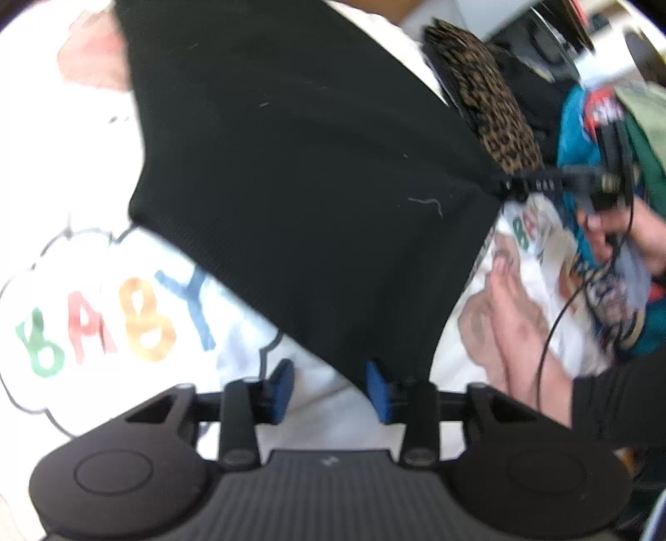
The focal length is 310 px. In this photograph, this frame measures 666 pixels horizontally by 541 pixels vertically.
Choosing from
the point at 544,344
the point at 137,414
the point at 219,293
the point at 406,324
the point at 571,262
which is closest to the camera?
the point at 137,414

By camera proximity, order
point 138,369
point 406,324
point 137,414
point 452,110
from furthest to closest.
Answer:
1. point 452,110
2. point 406,324
3. point 138,369
4. point 137,414

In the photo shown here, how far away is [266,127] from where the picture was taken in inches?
7.17

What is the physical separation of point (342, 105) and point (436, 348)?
200 millimetres

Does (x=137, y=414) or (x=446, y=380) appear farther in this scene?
(x=446, y=380)

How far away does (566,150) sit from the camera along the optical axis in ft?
1.220

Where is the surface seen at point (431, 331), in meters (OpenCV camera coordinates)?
(0.066, 0.028, 0.202)

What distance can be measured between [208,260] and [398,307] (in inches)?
4.62

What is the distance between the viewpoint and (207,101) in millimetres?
167

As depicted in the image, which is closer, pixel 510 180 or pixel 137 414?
pixel 137 414

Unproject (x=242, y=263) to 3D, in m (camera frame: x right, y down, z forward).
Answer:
(-0.047, -0.014, 0.157)

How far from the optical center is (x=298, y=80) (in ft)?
0.679

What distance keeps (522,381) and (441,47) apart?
45.4 cm

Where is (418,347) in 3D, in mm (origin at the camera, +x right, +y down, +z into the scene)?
(56, 37, 195)

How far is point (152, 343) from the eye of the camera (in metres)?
0.126

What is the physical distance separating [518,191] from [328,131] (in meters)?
0.199

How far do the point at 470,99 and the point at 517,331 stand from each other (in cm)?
29.0

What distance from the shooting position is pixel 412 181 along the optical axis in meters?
0.231

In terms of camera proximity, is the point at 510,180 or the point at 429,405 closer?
the point at 429,405

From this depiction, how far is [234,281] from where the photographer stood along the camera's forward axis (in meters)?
0.153

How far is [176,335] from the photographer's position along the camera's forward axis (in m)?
0.133

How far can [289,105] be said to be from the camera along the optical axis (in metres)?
0.194

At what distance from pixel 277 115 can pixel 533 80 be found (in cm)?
59.5
